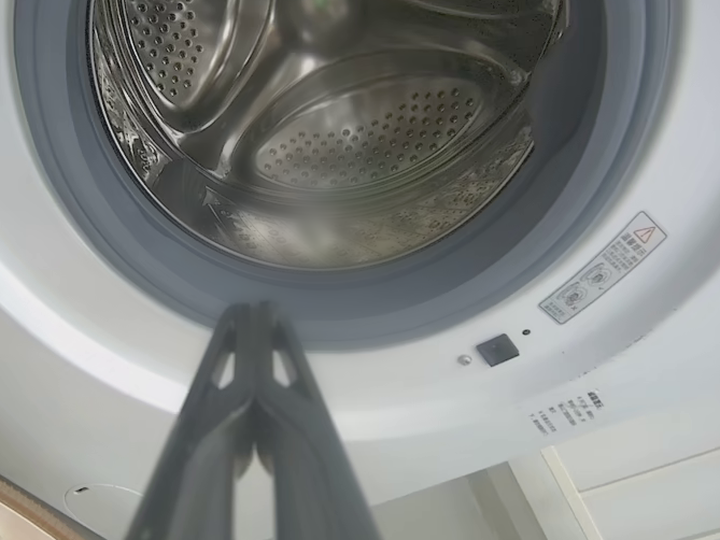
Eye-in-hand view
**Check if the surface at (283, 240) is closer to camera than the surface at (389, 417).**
No

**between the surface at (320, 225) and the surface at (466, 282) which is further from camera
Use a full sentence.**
As for the surface at (320, 225) and the surface at (466, 282), the farther away is the surface at (320, 225).

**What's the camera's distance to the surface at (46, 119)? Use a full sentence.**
Looking through the camera, the surface at (46, 119) is about 29.2 cm away.

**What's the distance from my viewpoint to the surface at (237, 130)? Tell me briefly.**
The depth of the surface at (237, 130) is 70.3 cm.

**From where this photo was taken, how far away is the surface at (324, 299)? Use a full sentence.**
From where the picture was taken, the surface at (324, 299) is about 40.7 cm away.

